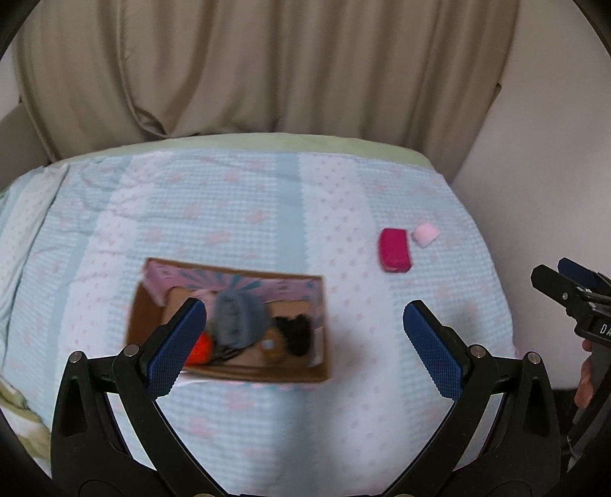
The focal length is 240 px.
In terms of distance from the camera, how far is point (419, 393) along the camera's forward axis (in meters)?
0.359

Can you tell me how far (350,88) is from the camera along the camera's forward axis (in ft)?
2.247

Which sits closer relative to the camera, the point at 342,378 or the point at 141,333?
the point at 141,333

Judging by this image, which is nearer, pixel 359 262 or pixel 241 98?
pixel 359 262

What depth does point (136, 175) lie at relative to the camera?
631 millimetres

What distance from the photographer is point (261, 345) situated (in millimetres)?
357

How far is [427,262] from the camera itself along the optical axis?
21.75 inches

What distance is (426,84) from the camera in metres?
0.677

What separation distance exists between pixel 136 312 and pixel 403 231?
1.933 ft

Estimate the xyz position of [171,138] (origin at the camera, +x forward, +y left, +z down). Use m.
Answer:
(0.712, 0.498, -0.365)

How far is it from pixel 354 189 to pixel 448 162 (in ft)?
1.694

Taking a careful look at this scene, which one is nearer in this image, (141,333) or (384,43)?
(141,333)

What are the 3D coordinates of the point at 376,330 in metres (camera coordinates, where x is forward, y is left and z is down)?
(0.443, -0.146, 0.193)

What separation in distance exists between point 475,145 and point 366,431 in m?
1.043

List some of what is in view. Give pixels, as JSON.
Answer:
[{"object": "open brown cardboard box", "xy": [293, 374]}]

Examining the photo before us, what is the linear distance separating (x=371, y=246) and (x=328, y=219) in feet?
0.422

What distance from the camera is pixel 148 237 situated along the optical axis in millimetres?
504

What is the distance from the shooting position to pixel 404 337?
0.436 metres
